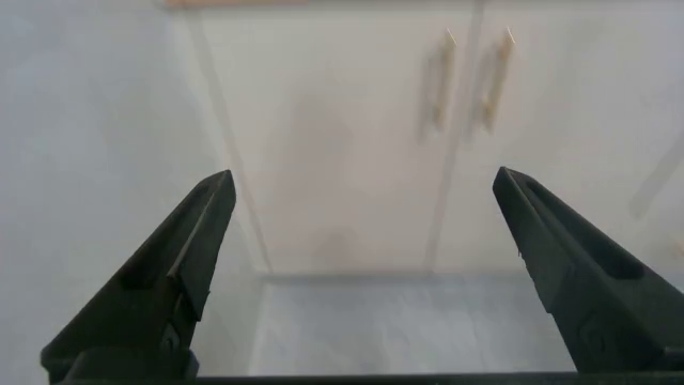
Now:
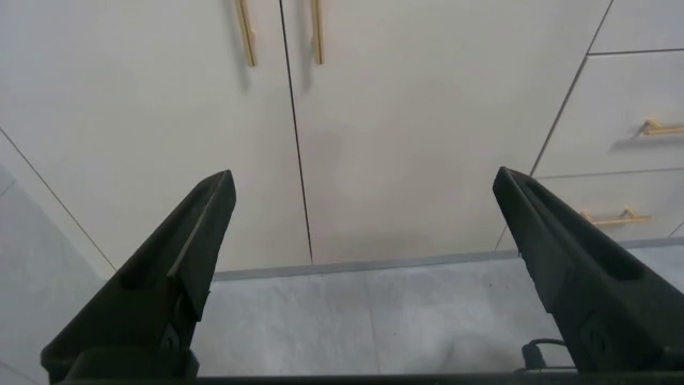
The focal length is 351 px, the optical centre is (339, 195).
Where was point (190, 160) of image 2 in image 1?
[361, 193]
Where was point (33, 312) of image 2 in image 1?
[234, 301]
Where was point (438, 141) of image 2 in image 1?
[549, 184]
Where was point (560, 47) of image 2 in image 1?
[658, 119]
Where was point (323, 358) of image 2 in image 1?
[433, 353]
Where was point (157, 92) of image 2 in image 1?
[356, 146]
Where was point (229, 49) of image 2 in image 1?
[417, 120]
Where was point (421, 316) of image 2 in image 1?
[511, 323]
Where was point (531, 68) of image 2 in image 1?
[632, 133]
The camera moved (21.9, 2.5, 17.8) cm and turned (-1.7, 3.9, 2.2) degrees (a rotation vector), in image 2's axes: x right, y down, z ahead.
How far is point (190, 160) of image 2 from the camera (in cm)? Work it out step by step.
Same point in image 1: (361, 193)
Lens distortion: small
With the camera's turn undone = (361, 193) rotated by (1.7, -3.9, -2.2) degrees = (337, 182)
Parallax in x = 337 − 190 = 147 px
Pixels from centre = 337 − 339 = -2 px
Depth = (focal length × move right − pixels from centre × move ahead) / parallax = (351 × 21.9 − (-2) × 17.8) / 147 = (7686.9 − (-35.6)) / 147 = 7722.5 / 147 = 52.5 cm
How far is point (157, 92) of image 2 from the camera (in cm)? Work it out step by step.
Same point in image 1: (356, 146)
Lens distortion: small
With the camera's turn undone = (356, 146) rotated by (1.7, -3.9, -2.2) degrees = (330, 135)
Parallax in x = 330 − 157 = 173 px
Pixels from centre = 330 − 339 = -9 px
Depth = (focal length × move right − pixels from centre × move ahead) / parallax = (351 × 21.9 − (-9) × 17.8) / 173 = (7686.9 − (-160.2)) / 173 = 7847.1 / 173 = 45.4 cm
